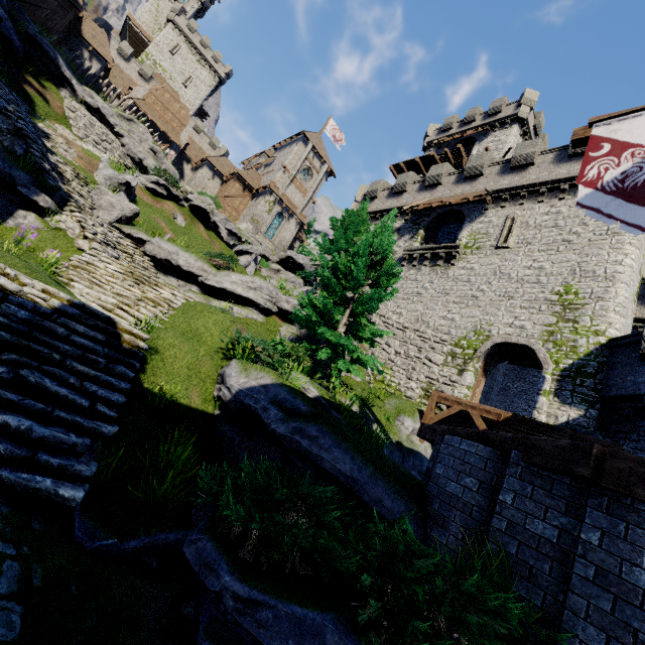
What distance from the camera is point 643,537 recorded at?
351 centimetres

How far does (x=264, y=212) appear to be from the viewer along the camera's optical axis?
38125mm

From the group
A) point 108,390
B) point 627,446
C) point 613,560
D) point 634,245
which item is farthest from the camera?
point 634,245

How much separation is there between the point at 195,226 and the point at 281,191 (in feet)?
58.7

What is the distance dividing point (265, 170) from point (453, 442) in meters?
44.6

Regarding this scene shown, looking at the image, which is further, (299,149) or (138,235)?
(299,149)

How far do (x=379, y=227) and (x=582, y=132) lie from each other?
7.48 metres

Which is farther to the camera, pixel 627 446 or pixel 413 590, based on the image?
pixel 627 446

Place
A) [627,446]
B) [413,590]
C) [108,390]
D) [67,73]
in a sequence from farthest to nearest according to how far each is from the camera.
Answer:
[67,73]
[627,446]
[108,390]
[413,590]

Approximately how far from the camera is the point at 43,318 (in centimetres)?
564

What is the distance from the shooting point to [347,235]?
2092 centimetres

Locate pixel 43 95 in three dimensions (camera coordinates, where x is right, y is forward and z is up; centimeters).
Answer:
(-1893, 2191, 1544)

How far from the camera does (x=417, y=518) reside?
562 cm

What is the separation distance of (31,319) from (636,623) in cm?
877

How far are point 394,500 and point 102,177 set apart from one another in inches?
842

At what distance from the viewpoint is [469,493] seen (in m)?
5.26

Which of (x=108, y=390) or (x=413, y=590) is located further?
(x=108, y=390)

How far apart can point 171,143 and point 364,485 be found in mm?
42271

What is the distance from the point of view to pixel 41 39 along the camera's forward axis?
21453mm

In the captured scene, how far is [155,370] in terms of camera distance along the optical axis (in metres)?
7.77

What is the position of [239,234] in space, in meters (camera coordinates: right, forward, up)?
(-7.10, 27.53, 7.53)

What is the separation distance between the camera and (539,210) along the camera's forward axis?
18.4m

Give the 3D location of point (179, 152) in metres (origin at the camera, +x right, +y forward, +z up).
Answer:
(-17.22, 38.94, 20.50)
